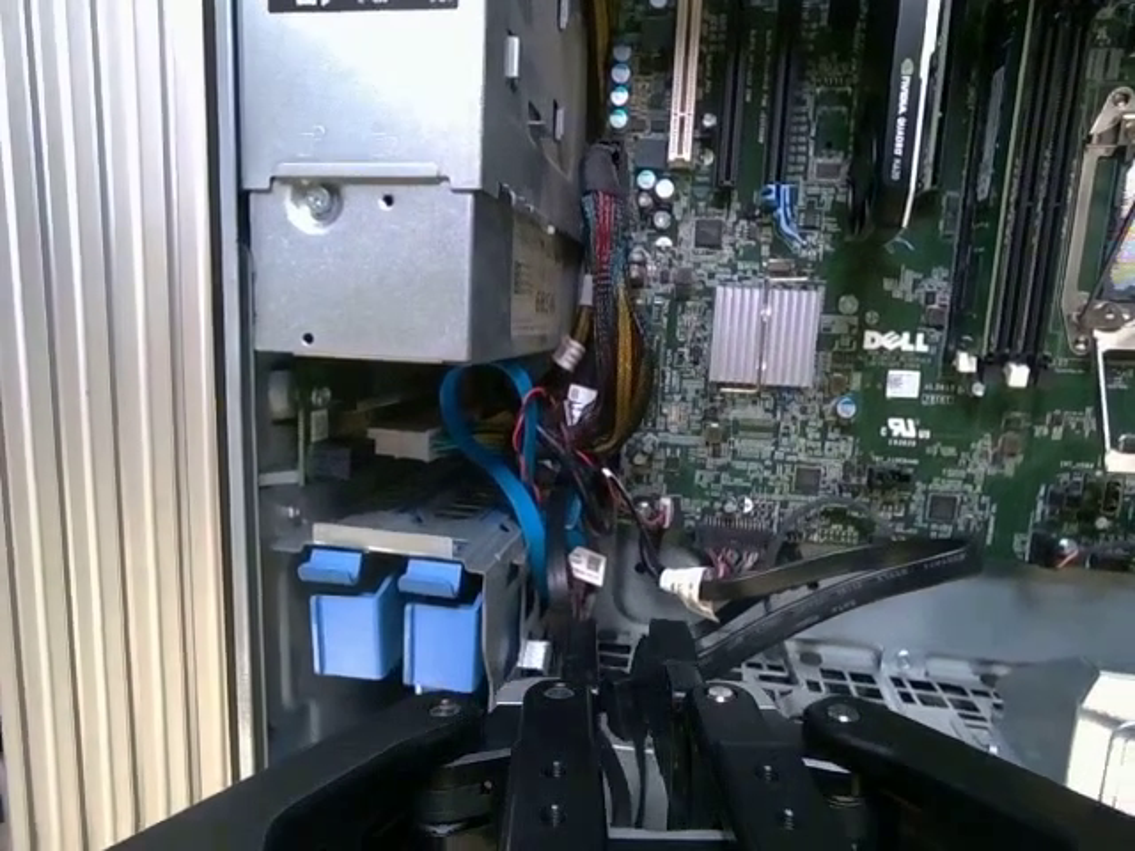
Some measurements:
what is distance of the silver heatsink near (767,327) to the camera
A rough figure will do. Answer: The camera is 0.30 m from the silver heatsink near (767,327).
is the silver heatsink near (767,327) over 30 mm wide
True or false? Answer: true
